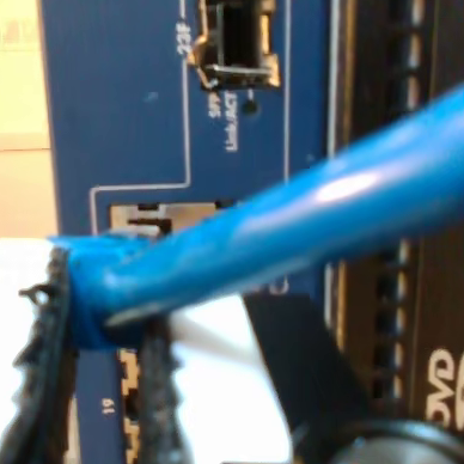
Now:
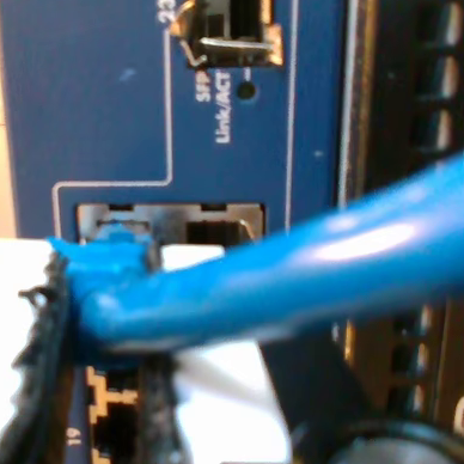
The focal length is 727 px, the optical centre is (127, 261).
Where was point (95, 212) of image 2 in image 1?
[125, 212]
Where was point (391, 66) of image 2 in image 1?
[367, 85]
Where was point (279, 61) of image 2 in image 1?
[276, 83]
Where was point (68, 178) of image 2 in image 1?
[103, 183]
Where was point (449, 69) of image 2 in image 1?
[411, 87]
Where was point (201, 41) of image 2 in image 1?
[212, 67]
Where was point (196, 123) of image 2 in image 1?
[209, 135]
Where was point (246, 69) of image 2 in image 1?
[250, 91]
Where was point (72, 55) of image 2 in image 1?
[106, 82]
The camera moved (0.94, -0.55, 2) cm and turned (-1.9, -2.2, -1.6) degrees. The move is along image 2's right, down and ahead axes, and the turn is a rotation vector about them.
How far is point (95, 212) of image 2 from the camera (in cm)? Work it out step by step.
In image 1: (125, 212)
Lens distortion: small
Corrected for the turn = (125, 212) rotated by (1.9, 2.2, 1.6) degrees = (155, 188)
Parallax in x = 155 - 95 = 60 px
Pixels from centre = 155 - 127 = 28 px
Depth = (focal length * move right - pixels from centre * move ahead) / parallax = (727 * 0.94 - 28 * 2) / 60 = (683.38 - 56) / 60 = 627.38 / 60 = 10.5 cm
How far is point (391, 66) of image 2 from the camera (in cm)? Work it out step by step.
In image 1: (367, 85)
Lens distortion: small
Corrected for the turn = (367, 85) rotated by (1.9, 2.2, 1.6) degrees = (406, 64)
Parallax in x = 406 - 391 = 15 px
Pixels from centre = 406 - 127 = 279 px
Depth = (focal length * move right - pixels from centre * move ahead) / parallax = (727 * 0.94 - 279 * 2) / 15 = (683.38 - 558) / 15 = 125.38 / 15 = 8.4 cm
